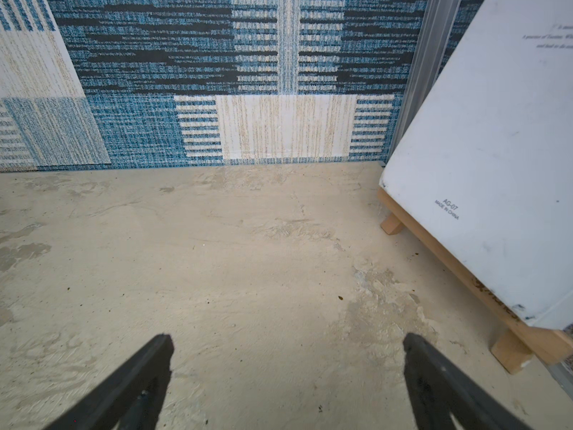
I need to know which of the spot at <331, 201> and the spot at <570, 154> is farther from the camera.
the spot at <331, 201>
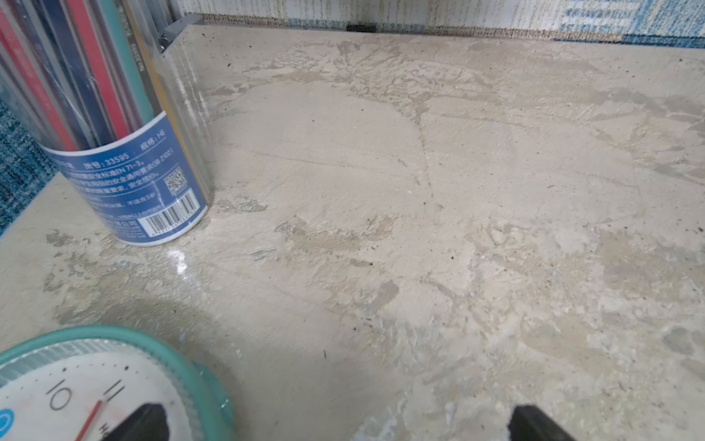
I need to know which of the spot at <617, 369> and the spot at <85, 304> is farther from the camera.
the spot at <85, 304>
